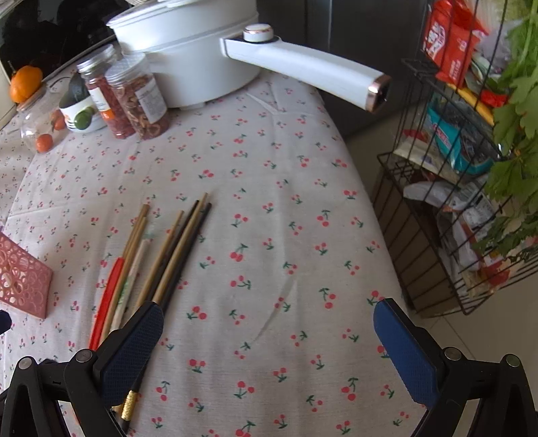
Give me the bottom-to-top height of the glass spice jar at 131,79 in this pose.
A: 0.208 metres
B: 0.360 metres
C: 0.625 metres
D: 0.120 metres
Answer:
D
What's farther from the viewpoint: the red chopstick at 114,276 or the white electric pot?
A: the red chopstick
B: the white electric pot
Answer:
B
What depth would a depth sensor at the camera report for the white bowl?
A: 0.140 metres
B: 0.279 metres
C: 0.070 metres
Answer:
B
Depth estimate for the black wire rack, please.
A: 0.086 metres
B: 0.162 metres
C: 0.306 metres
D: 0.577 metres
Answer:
C
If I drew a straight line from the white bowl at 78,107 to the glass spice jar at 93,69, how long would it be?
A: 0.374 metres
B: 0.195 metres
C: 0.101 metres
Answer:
C
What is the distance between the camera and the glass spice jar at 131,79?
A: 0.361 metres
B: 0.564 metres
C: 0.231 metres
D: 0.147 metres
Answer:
C
